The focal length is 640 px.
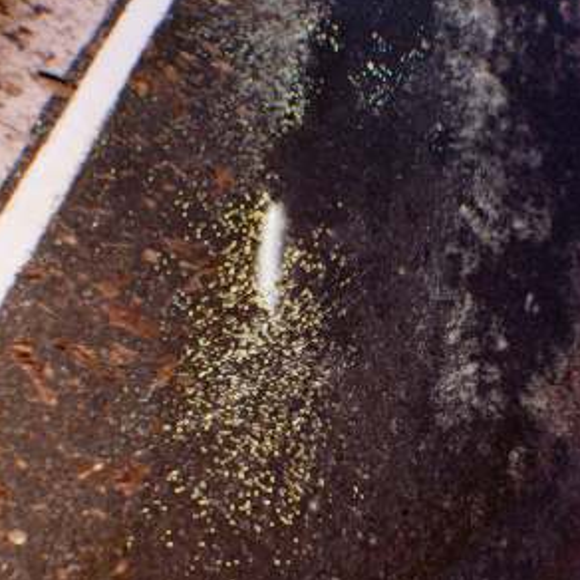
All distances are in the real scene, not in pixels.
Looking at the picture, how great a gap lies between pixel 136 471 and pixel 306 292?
1.04 meters

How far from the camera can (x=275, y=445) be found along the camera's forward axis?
8.14ft

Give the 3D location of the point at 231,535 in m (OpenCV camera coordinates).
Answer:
(-0.21, 0.90, 2.28)

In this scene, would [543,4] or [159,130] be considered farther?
[543,4]

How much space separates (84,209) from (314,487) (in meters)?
1.41

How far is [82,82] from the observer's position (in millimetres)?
2987

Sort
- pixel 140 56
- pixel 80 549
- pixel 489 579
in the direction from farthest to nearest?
pixel 140 56 > pixel 489 579 > pixel 80 549

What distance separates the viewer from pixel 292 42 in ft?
11.5

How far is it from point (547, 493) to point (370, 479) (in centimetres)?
91

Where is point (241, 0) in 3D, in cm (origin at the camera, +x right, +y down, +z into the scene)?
(-21, -143, 352)

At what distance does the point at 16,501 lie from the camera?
2159 millimetres

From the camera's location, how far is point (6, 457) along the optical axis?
2214 millimetres

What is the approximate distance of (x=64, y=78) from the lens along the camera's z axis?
9.70 ft

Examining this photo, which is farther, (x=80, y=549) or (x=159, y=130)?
(x=159, y=130)

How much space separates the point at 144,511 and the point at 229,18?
2415 mm

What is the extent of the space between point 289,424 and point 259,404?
0.47 ft

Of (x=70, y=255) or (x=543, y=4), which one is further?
(x=543, y=4)

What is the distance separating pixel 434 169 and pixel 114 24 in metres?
1.64

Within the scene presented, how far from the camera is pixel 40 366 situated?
2.38 metres

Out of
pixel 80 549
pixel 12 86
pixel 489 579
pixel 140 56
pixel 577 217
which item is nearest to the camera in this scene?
pixel 80 549

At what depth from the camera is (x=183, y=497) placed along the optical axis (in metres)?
2.30

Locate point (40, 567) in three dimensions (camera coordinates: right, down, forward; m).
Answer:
(-0.78, 0.89, 2.09)

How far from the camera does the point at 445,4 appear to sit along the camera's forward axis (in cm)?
409
